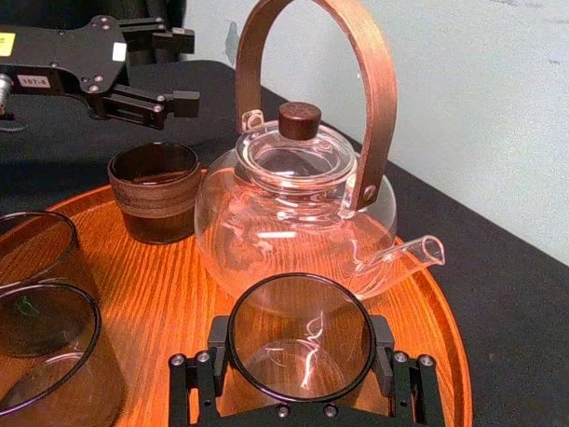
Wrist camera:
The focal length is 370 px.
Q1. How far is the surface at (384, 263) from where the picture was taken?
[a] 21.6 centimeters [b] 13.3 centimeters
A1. [a]

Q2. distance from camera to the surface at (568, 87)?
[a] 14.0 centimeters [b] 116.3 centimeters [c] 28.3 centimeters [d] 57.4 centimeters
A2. [c]

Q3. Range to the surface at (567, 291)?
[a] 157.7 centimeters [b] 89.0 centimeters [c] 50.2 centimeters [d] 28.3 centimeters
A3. [d]

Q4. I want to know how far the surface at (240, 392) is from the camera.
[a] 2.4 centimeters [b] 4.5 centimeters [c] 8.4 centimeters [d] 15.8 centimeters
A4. [d]

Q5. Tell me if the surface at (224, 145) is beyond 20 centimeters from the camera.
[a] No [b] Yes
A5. [b]

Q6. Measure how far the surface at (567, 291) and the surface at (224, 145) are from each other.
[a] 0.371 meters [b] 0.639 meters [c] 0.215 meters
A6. [a]

